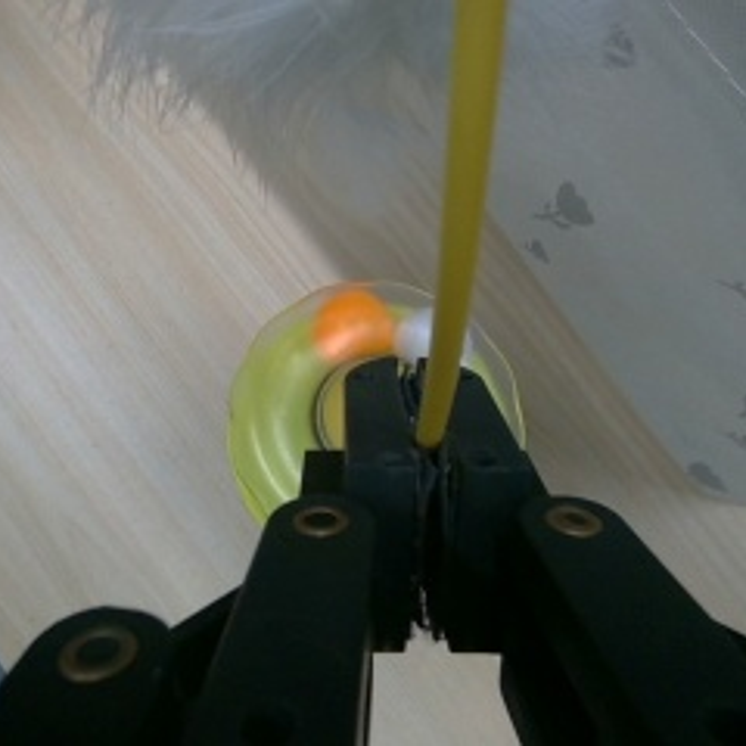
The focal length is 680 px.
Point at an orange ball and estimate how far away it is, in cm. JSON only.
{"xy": [355, 318], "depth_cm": 16.7}
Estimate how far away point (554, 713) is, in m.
0.066
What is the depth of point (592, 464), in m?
0.327
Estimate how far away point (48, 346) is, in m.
0.326
